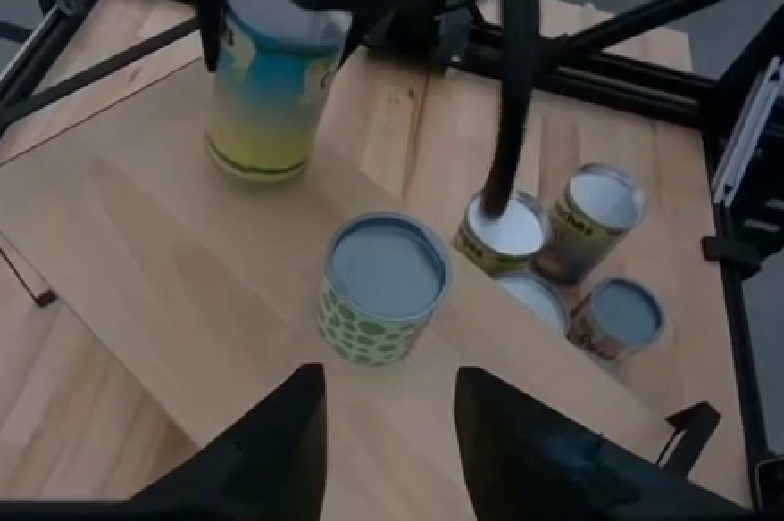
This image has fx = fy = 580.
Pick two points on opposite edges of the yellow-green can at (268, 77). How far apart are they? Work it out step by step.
Real span ≈ 6.2 cm
Edge pixels: (216, 71), (329, 85)
Span in the image = √((329 - 216)² + (85 - 71)²) = 114 px
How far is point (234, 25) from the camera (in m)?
0.283
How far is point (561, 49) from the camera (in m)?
0.642
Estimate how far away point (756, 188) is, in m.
0.727
